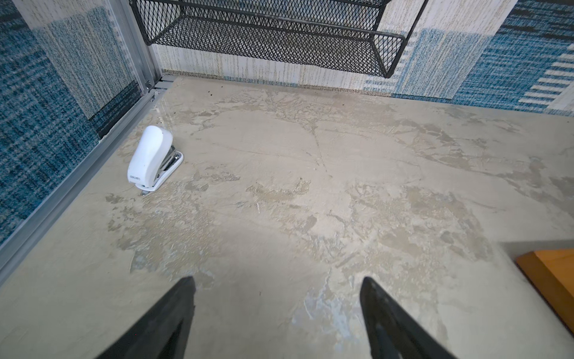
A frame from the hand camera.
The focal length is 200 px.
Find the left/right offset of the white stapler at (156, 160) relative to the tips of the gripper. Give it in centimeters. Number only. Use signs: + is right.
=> -11.8
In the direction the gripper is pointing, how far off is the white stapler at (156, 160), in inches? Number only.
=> 5.0
